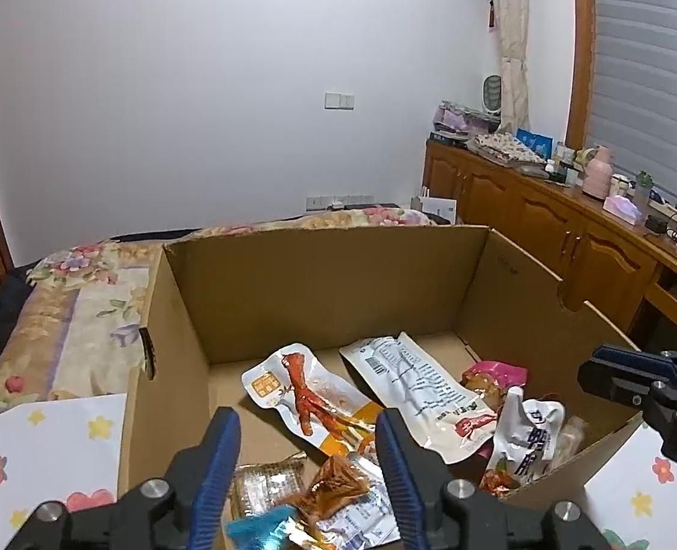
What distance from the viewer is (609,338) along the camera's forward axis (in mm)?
214

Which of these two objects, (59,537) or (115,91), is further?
(115,91)

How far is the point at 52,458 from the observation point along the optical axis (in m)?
0.199

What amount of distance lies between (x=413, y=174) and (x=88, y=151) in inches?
73.48

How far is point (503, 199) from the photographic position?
1.645 metres

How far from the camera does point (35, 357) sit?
54.4 cm

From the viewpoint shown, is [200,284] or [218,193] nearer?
[200,284]

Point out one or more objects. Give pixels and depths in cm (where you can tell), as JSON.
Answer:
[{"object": "blue foil packet", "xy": [262, 538]}, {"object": "chicken-foot packet", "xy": [307, 399], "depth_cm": 27.2}, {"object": "cardboard box", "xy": [325, 279], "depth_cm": 31.4}]

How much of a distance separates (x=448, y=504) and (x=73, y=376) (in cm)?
73.5

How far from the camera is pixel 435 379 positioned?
285 millimetres

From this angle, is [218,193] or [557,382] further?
[218,193]

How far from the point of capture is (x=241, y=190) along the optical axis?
1924mm

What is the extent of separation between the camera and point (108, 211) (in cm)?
167.2

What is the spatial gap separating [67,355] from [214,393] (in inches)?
21.66

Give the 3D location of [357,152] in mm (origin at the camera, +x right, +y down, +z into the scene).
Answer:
(116, -707, 2059)

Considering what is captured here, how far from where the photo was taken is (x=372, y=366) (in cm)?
31.1

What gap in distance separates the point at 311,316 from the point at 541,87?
2.084 m

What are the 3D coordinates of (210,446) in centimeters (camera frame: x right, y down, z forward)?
(-3.2, 4.3, 8.3)
